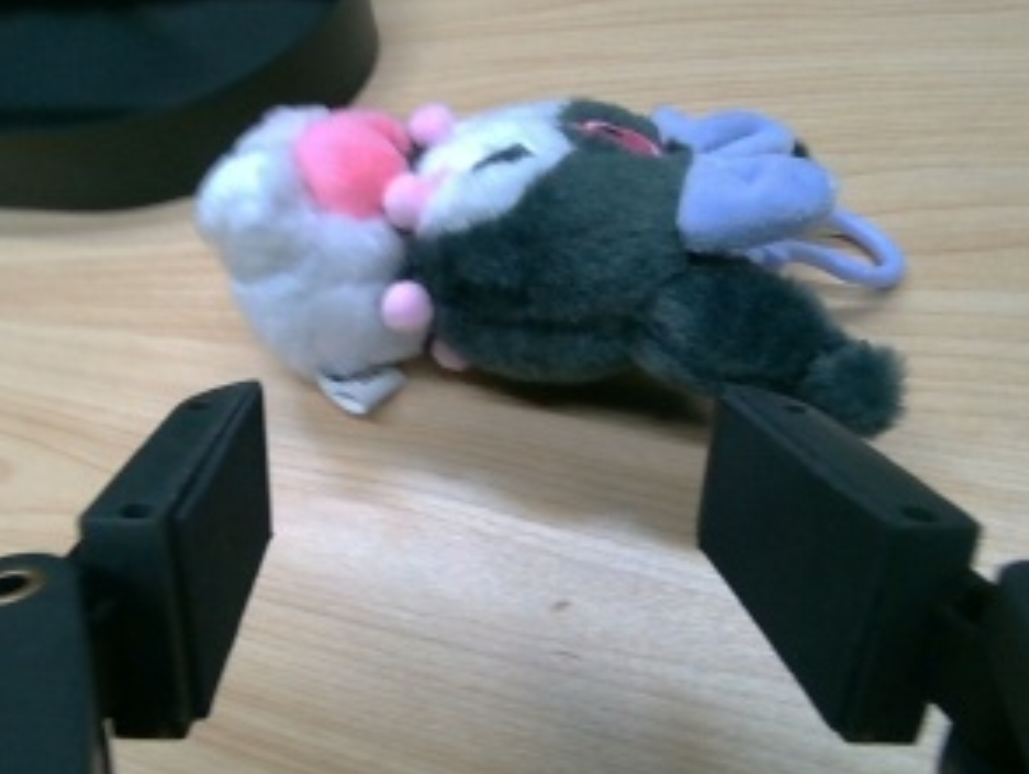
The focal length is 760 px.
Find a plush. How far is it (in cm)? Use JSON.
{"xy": [589, 229], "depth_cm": 13.1}
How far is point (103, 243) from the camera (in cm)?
23.5
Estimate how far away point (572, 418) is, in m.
0.161
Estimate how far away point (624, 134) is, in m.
0.144
